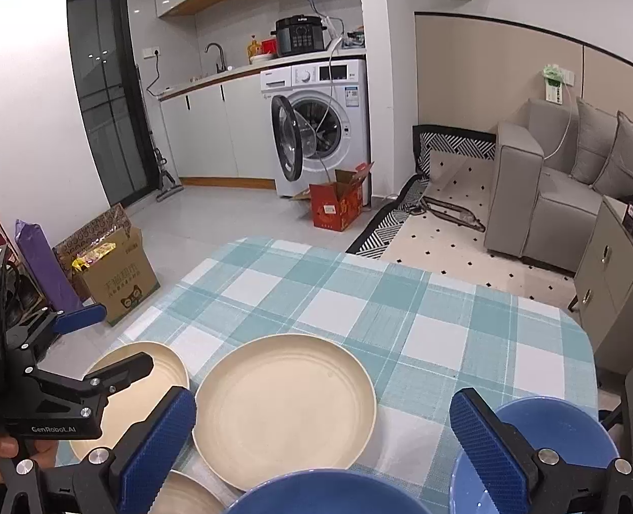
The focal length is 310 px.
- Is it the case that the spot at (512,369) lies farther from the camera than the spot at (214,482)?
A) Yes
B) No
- A
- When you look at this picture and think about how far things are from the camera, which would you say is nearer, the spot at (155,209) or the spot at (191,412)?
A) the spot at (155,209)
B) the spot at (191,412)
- B
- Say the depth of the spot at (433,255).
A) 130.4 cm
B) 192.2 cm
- A
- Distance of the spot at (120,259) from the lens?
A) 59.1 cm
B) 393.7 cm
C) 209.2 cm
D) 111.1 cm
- D
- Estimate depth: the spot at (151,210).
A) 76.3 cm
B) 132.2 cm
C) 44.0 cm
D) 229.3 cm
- D
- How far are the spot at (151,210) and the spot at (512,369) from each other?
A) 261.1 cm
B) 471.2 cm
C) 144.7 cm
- A
